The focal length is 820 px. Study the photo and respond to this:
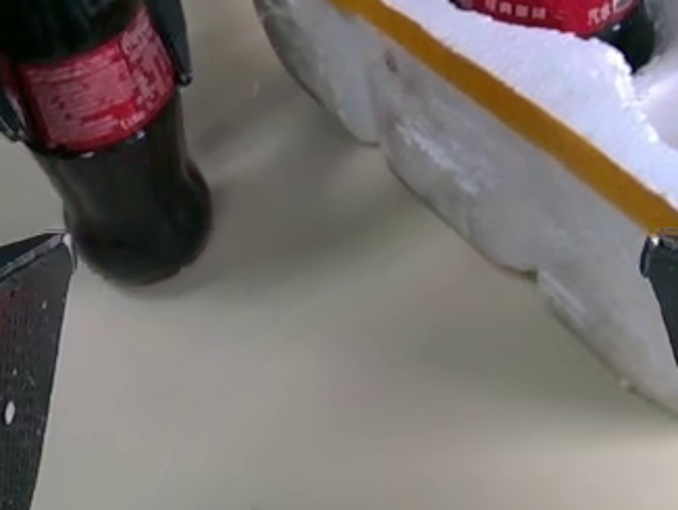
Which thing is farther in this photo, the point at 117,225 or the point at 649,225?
the point at 117,225

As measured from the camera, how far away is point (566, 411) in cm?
25.9

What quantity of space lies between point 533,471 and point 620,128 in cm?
11.0

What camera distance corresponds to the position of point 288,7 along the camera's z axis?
28.9 cm

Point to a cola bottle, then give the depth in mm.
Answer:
[73,53], 222 mm

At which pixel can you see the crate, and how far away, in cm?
(520,144), 21.4 cm

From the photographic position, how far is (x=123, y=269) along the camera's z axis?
0.295m

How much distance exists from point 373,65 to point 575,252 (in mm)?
85

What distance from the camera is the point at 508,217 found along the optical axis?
250 mm

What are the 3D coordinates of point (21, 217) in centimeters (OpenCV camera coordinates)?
(-13.2, -1.5, 32.9)

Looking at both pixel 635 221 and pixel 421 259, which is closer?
pixel 635 221

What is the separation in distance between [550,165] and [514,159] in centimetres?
1.7

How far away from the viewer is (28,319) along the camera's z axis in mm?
83

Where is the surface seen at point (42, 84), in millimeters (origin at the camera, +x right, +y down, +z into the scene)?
(-86, -49, 226)

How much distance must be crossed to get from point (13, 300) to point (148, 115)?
0.177 meters

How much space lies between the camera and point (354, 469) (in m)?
0.256

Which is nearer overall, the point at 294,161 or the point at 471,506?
the point at 471,506

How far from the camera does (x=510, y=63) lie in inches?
8.13

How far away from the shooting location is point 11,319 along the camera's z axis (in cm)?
7.8
